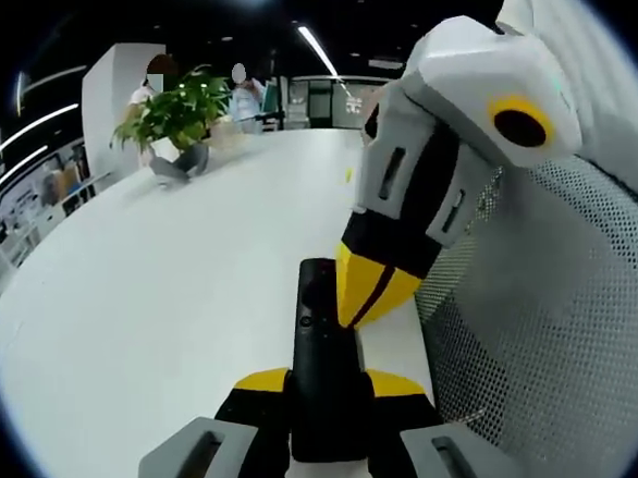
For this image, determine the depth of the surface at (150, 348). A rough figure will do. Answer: 13 cm
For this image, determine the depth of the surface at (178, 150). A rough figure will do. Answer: 53 cm
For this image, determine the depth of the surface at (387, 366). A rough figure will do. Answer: 12 cm
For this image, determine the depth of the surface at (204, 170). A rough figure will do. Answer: 56 cm
